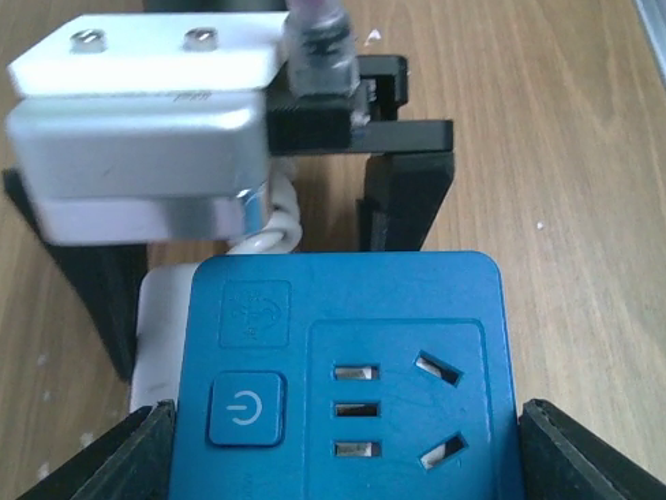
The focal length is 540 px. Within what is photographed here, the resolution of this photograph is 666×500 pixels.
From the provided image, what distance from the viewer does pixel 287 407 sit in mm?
91

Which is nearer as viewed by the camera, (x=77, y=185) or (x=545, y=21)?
(x=77, y=185)

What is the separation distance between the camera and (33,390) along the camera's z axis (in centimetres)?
21.0

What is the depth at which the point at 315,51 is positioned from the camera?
91mm

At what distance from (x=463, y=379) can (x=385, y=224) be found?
0.269ft

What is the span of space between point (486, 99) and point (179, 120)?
8.13 inches

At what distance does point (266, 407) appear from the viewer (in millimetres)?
90

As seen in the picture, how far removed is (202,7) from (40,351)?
15.2cm

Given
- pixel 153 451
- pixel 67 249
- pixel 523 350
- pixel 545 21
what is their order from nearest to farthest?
pixel 153 451 → pixel 67 249 → pixel 523 350 → pixel 545 21

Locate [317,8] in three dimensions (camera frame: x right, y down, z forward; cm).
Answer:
(-0.3, -4.0, 8.7)

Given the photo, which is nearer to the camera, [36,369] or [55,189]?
[55,189]

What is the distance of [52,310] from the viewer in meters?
0.22

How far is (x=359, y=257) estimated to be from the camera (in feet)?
0.34

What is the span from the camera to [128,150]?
8.7cm

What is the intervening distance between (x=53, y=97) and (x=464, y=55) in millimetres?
227

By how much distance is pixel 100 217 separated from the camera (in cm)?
9.5

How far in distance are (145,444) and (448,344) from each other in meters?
0.05

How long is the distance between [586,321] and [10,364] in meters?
0.23

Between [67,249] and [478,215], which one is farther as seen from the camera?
[478,215]

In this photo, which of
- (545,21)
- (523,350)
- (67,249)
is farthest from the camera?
(545,21)

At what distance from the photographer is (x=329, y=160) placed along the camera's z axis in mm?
248

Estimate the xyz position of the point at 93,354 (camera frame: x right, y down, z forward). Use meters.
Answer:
(-0.096, 0.042, 0.215)

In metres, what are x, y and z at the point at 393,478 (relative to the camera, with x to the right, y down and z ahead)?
(0.010, 0.037, 0.085)
